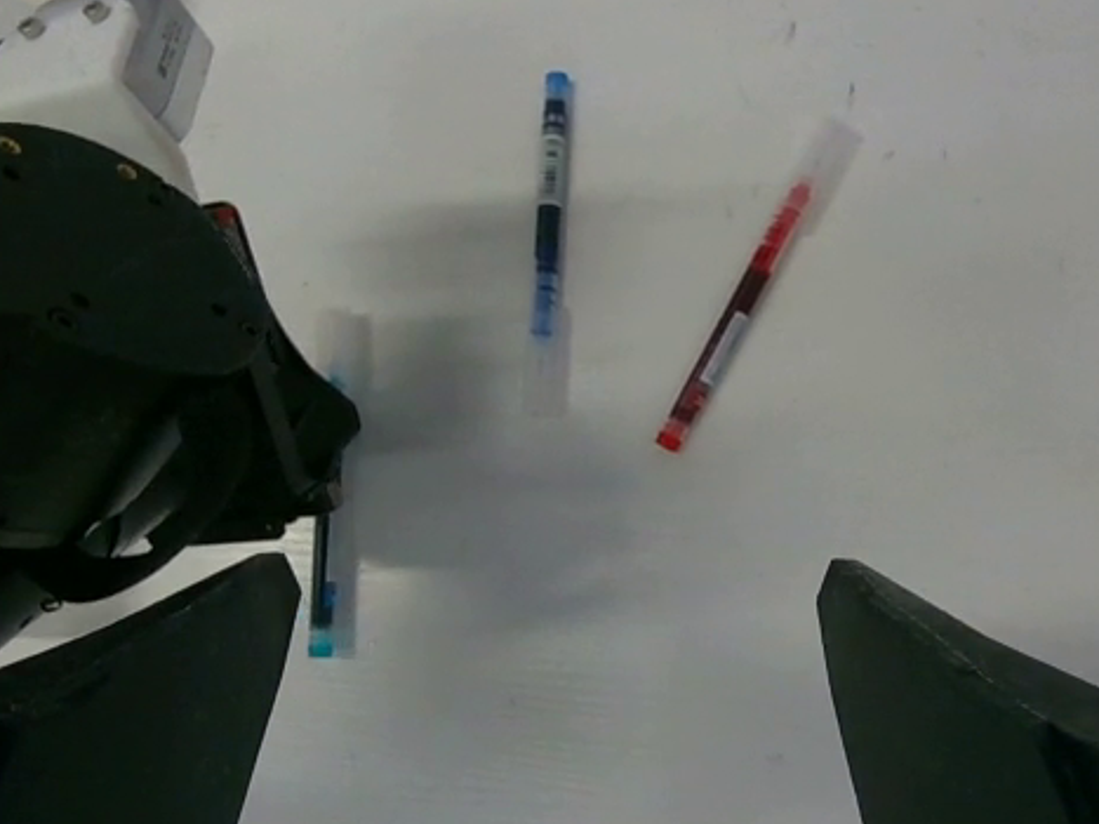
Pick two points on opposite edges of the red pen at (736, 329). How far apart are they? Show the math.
Physical size ≈ 14.2 cm
Endpoints: (673, 450), (845, 126)
Size in pixels = √((845 − 673)² + (450 − 126)²) = 367 px
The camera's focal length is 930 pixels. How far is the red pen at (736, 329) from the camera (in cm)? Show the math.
Depth = focal length × physical size ÷ size in pixels = 930 × 14.2 ÷ 367 = 36.0 cm
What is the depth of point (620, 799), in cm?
33.8
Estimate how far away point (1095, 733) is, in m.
0.078
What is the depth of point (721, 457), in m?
0.347
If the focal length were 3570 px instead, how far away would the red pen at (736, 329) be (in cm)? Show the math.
Depth = focal length × physical size ÷ size in pixels = 3570 × 14.2 ÷ 367 = 138.1 cm
